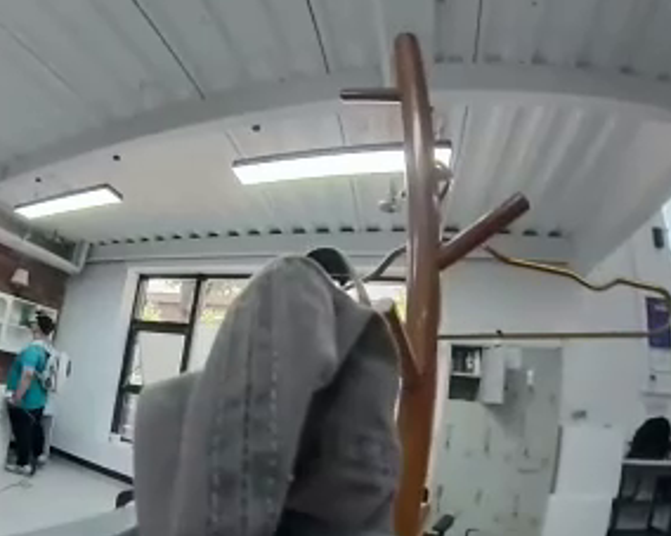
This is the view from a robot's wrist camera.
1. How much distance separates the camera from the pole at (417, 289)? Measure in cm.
The camera is 34.8 centimetres from the pole at (417, 289).
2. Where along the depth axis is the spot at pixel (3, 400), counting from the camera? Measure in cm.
It's about 230.3 centimetres away.
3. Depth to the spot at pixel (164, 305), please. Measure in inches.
The camera is 152.7 inches from the spot at pixel (164, 305).
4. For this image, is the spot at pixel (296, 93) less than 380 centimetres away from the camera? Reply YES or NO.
YES
